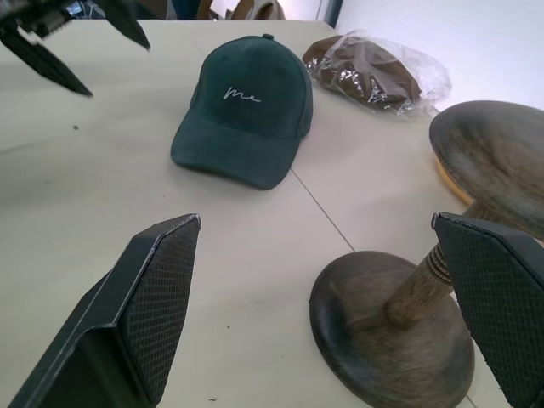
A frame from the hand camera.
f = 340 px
Quick one: depth of the spot at (275, 121), in centimetres?
~45.1 centimeters.
Quick one: depth of the spot at (517, 235), in centimetres?
~7.5 centimeters.
Quick one: depth of the spot at (363, 47), in centimetres?
~58.9 centimeters.
Quick one: depth of the spot at (303, 277), in centimetres?
~34.2 centimeters.
Quick one: depth of the spot at (384, 324), in centimetres?
~30.3 centimeters.
Quick one: depth of the spot at (442, 242), in centimetres?
~10.0 centimeters.
distance the spot at (384, 324) and the spot at (517, 235)
(in centimetres)
~25.5 centimeters.
